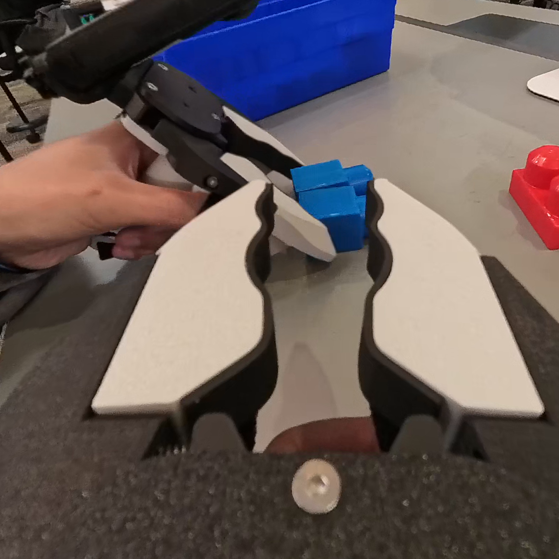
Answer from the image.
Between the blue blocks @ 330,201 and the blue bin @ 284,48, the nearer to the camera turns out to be the blue blocks.
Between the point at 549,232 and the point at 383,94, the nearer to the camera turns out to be the point at 549,232.
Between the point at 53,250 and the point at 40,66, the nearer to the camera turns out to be the point at 40,66.
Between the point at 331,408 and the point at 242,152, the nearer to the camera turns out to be the point at 331,408.
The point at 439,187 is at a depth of 282 mm.
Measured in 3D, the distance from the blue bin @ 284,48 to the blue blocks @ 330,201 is 232 mm.
